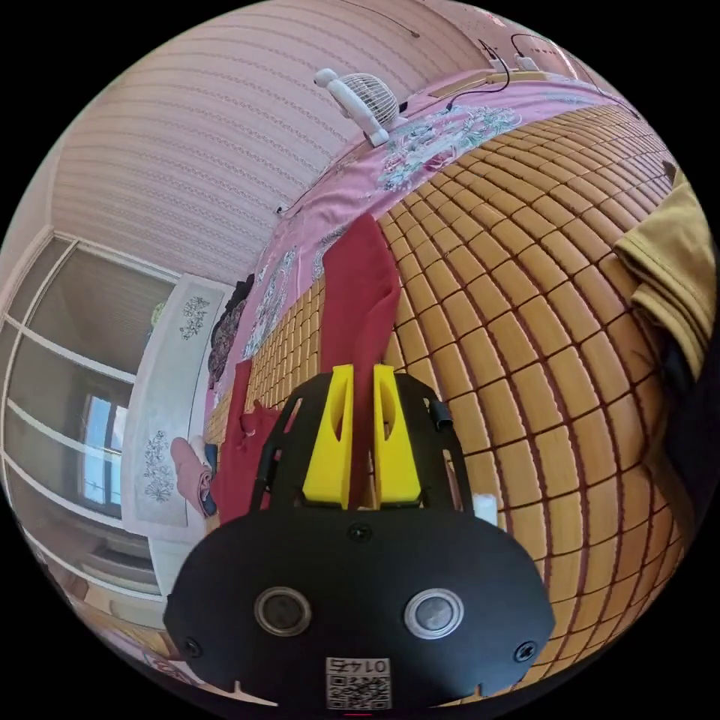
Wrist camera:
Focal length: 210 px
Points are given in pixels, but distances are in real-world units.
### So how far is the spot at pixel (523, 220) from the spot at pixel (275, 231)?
I get 130.1 centimetres.

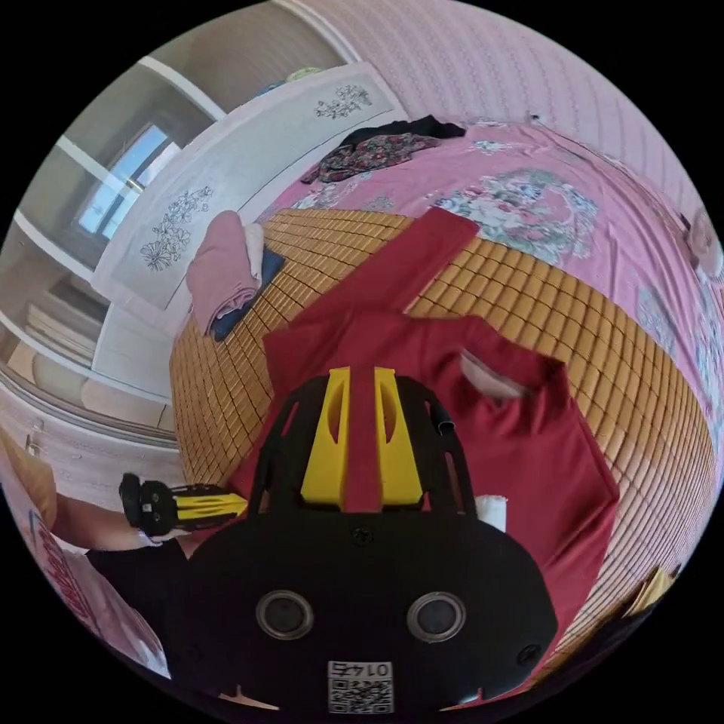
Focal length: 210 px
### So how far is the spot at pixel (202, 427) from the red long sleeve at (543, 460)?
I get 60.5 centimetres.

